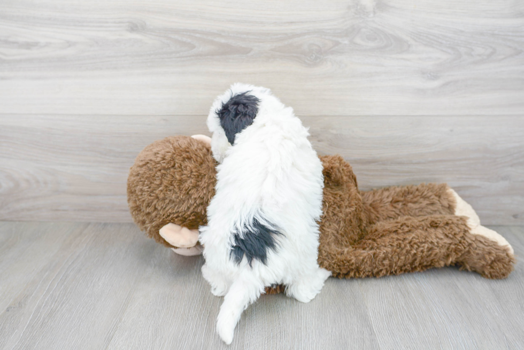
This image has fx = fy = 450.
the brown plush monkey toy camera range (m): 0.65
camera proximity the spot at pixel (263, 14) vs the white and black puppy near (261, 203): white and black puppy near (261, 203)
camera depth of the spot at pixel (379, 298) (m): 0.61
camera-to-spot at pixel (376, 175) distance (m): 0.76
the spot at pixel (437, 68) range from camera (m): 0.70
